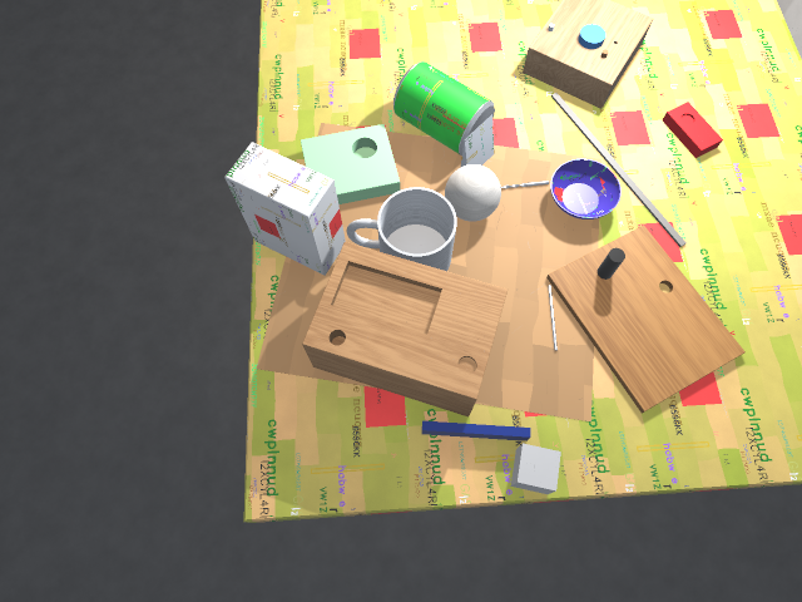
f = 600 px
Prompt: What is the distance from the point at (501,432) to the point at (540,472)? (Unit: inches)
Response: 2.2

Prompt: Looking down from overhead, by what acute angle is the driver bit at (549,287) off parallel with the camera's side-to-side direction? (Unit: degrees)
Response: 90

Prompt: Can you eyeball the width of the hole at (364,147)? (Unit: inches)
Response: 1.2

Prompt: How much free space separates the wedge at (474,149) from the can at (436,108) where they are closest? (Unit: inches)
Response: 0.2

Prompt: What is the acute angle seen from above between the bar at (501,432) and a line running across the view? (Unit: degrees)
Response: 4

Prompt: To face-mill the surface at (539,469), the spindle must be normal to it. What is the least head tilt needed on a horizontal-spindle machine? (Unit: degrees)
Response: 90

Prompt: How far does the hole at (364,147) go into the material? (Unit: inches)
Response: 0.8

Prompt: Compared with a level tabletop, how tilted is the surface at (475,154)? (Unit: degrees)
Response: 78

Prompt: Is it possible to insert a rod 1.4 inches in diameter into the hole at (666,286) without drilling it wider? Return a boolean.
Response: false

